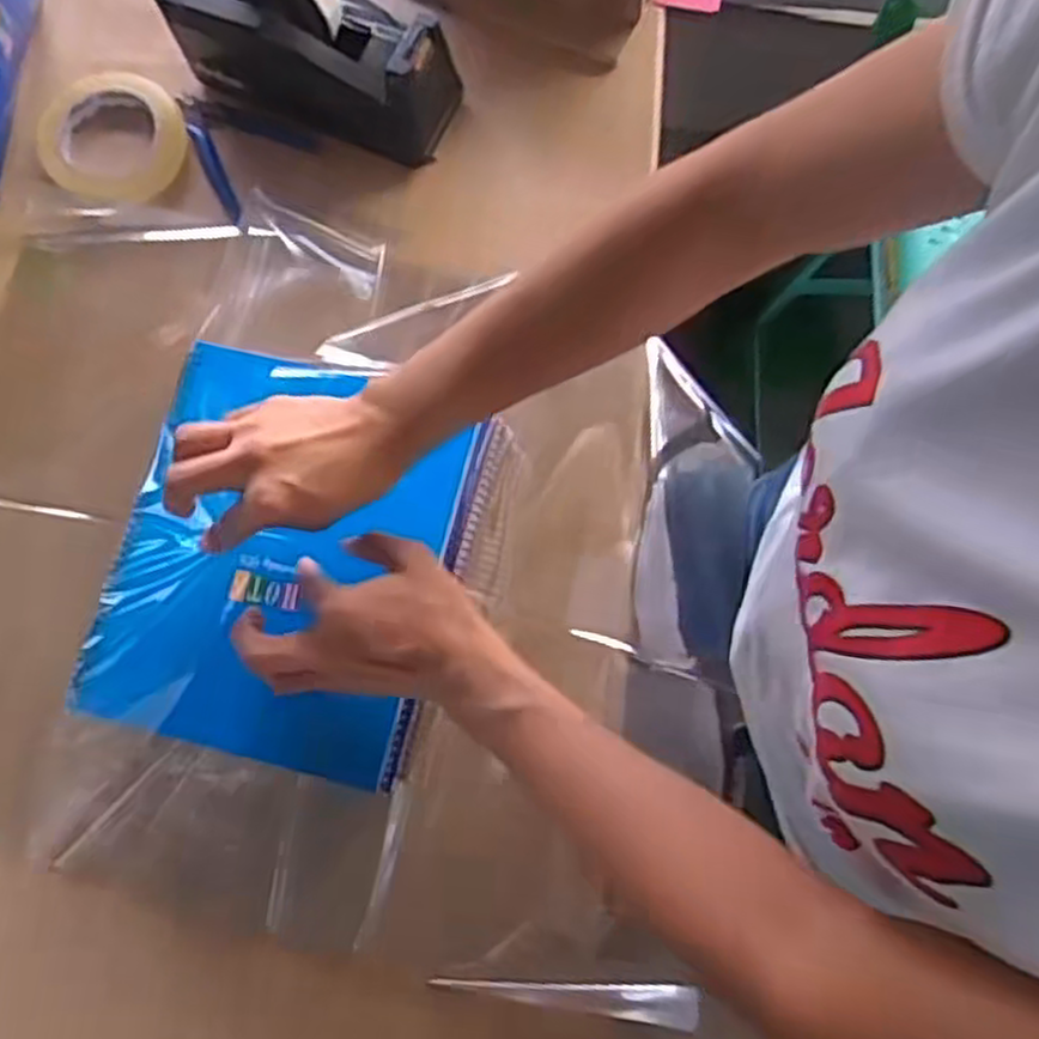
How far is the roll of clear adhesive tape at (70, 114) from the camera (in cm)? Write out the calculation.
Opposite edges: (35, 137), (188, 138)
True span ≈ 11.6 cm
Apparent span = √((188 - 35)² + (138 - 137)²) = 153 px
Focal length ≈ 920 px
Depth = focal length × true span / apparent span = 920 × 11.6 / 153 = 69.8 cm
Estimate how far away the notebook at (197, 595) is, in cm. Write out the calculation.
Opposite edges: (342, 369), (233, 755)
True span ≈ 25.7 cm
Apparent span = √((342 - 233)² + (755 - 369)²) = 401 px
Depth = focal length × true span / apparent span = 920 × 25.7 / 401 = 59.0 cm
